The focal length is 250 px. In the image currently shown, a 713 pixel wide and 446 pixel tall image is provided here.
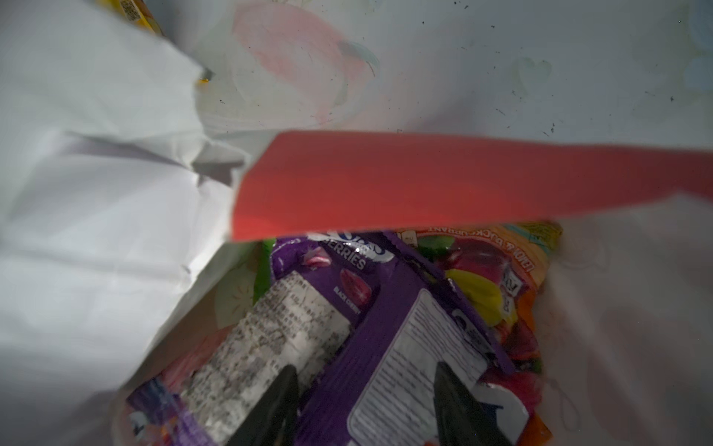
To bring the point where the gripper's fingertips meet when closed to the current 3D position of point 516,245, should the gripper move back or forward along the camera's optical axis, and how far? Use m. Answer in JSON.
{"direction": "forward", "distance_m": 0.041}

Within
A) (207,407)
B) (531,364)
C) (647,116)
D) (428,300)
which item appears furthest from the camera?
(647,116)

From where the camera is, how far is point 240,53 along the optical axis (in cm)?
29.3

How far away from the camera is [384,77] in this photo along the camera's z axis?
279mm

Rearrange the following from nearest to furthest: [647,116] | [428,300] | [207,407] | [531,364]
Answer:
[207,407] → [428,300] → [531,364] → [647,116]

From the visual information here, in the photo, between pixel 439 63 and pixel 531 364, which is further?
pixel 439 63

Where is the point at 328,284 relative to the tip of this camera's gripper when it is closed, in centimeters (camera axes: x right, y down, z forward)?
(-1.2, -3.1, 0.6)

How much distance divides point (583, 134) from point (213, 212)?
347 mm

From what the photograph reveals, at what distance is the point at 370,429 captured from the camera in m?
0.088

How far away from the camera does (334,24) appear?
28.1 centimetres

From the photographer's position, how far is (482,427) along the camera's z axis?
65mm

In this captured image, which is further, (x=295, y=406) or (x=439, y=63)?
(x=439, y=63)

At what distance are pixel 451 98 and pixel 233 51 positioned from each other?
0.840 feet

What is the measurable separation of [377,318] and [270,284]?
0.154ft

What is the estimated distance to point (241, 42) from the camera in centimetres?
29.2

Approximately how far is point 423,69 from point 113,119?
11.65 inches

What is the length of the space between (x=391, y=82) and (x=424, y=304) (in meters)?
0.251

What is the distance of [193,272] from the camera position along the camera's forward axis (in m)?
0.084

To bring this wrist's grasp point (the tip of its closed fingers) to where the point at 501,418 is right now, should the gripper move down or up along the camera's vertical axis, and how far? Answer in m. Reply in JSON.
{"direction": "down", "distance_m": 0.041}

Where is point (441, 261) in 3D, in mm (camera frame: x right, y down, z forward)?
(40, 13, 128)

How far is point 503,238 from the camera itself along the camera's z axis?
0.135 meters

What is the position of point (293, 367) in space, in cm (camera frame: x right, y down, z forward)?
(-2.5, 4.4, 8.9)

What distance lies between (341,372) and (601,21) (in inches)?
15.38

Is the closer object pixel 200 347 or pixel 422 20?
pixel 200 347

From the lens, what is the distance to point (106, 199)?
57 mm

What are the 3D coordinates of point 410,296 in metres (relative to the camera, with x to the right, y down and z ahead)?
(0.021, 0.025, 0.108)

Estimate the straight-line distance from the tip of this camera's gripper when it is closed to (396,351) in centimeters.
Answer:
1.7
